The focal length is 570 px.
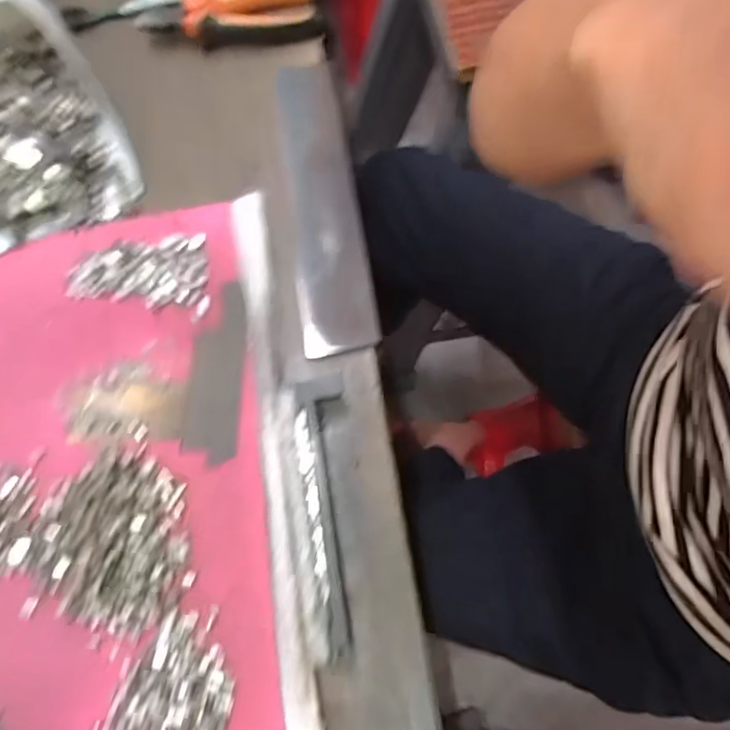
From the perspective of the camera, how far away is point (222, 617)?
0.325 m

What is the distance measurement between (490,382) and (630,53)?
98.7 centimetres

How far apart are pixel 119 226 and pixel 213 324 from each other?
0.358 feet

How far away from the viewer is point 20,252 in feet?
1.328

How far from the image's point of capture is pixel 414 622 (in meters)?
0.331

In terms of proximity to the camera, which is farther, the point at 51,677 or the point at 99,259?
the point at 99,259

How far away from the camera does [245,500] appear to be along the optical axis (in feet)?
1.140

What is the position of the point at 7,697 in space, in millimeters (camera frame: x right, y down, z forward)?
(-192, 177, 318)

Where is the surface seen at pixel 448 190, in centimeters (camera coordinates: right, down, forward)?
(8.4, -17.4, 55.8)

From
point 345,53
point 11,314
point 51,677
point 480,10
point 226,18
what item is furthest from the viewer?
point 345,53

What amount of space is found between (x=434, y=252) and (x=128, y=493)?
0.368 m

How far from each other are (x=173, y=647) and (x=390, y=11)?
2.512ft

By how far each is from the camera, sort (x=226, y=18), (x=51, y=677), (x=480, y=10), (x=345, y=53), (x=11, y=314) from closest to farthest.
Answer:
(x=51, y=677)
(x=11, y=314)
(x=226, y=18)
(x=480, y=10)
(x=345, y=53)

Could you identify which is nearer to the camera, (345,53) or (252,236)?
(252,236)

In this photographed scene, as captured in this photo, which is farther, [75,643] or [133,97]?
[133,97]

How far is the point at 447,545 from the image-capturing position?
1.785 ft

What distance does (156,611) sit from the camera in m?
0.324

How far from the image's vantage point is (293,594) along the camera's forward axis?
1.072 ft

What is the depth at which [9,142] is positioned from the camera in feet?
1.287

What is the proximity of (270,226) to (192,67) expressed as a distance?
7.51 inches

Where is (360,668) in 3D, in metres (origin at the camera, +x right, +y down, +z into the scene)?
(-0.002, 0.164, 0.320)

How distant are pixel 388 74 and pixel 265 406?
68.0 centimetres

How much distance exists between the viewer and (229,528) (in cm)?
34.2
